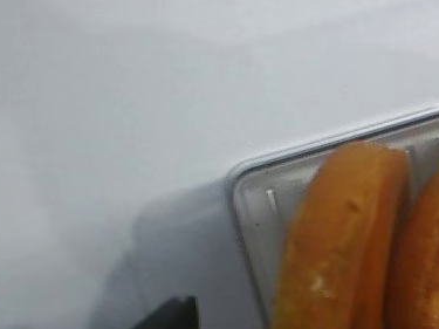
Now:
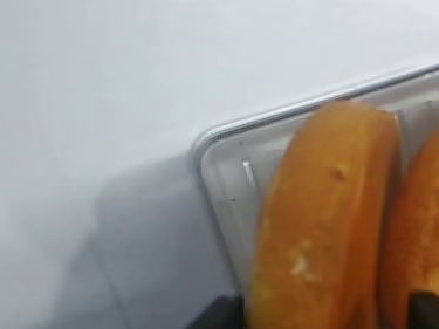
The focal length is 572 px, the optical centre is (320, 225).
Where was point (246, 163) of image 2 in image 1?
[269, 191]
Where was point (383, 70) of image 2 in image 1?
[396, 111]
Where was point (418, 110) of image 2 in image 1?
[428, 147]
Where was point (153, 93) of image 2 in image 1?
[191, 127]
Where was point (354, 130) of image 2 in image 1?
[369, 168]
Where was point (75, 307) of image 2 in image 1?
[113, 318]
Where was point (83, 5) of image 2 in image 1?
[133, 50]
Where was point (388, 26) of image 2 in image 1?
[401, 72]
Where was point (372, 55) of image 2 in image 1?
[387, 97]
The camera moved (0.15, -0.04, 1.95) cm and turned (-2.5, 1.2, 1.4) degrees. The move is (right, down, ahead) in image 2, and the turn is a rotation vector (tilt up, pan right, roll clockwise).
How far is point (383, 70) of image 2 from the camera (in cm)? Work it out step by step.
Match in image 1: (396, 111)
Lens distortion: small
Corrected for the turn = (396, 111) rotated by (2.5, -1.2, -1.4) degrees = (381, 83)
Parallax in y = 83 - 70 = 13 px
Pixels from centre = 83 - 225 = -142 px
Depth = (focal length * move down - pixels from centre * move ahead) / parallax = (572 * (-0.04) - (-142) * 1.95) / 13 = (-22.88 - (-276.9)) / 13 = 254.02 / 13 = 19.5 cm
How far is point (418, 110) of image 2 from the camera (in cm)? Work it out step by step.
Match in image 1: (428, 147)
Lens distortion: small
Corrected for the turn = (428, 147) rotated by (2.5, -1.2, -1.4) degrees = (414, 119)
Parallax in y = 119 - 110 = 9 px, too small to triangulate
Depth ~ 20.1 cm
